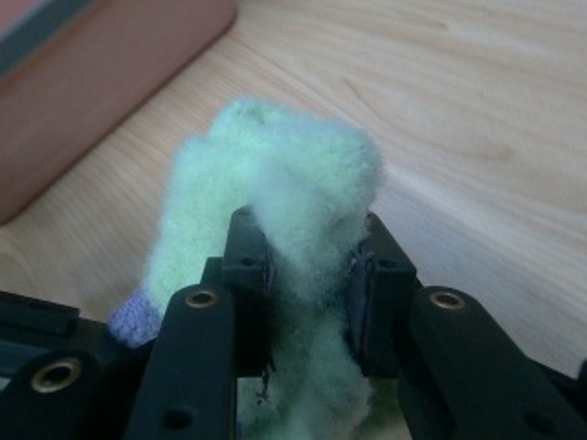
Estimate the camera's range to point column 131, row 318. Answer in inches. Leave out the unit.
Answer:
3.6
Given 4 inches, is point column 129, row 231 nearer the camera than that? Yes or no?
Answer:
no
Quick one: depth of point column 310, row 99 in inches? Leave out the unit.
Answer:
9.1
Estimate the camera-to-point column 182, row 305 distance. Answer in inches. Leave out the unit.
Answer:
2.7
